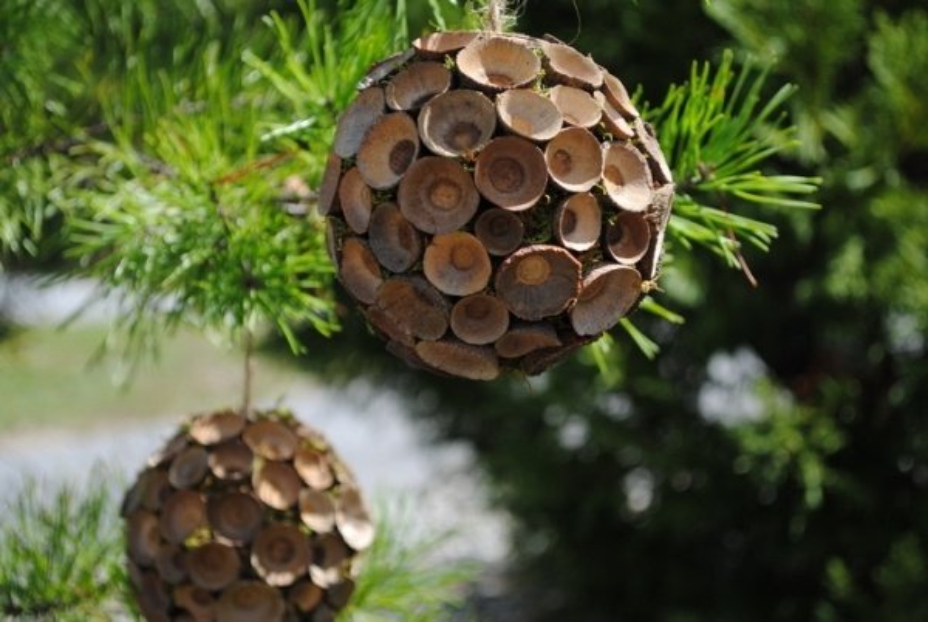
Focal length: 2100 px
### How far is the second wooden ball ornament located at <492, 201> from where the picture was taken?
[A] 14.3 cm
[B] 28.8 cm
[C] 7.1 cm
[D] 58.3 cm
D

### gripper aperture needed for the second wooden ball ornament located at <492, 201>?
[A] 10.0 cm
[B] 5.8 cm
A

